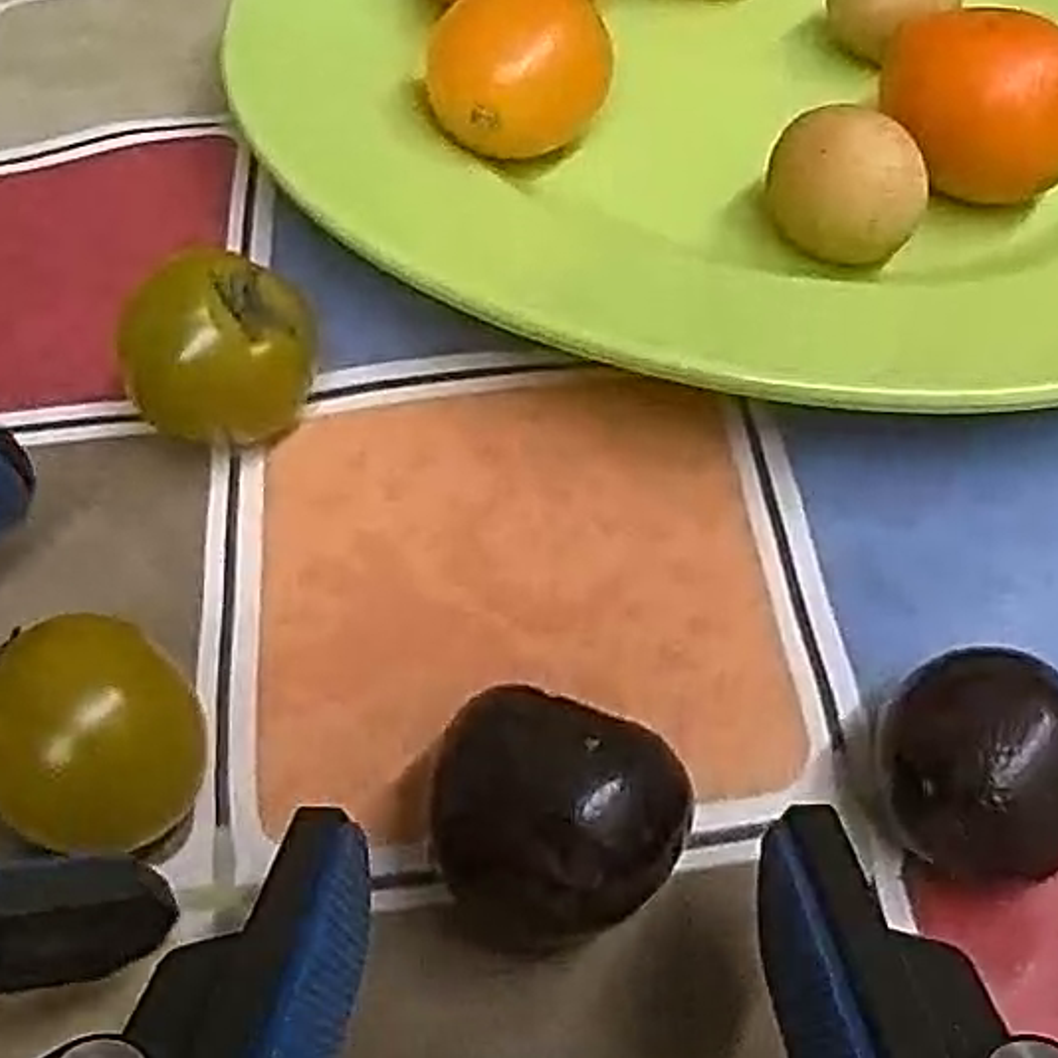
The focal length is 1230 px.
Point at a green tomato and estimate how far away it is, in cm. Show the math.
Location: (209, 337)
Edges: (198, 441), (235, 255)
Size in pixels = sqrt((235 - 198)^2 + (441 - 255)^2) = 190 px
Real size: about 2.6 cm
Distance = focal length * real size / size in pixels = 1230 * 2.6 / 190 = 16.8 cm
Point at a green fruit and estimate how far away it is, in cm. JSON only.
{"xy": [88, 722], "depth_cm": 12.2}
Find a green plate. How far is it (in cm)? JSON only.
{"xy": [638, 248], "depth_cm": 18.3}
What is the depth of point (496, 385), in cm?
18.2
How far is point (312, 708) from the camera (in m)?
0.149
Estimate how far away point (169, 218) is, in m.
0.206
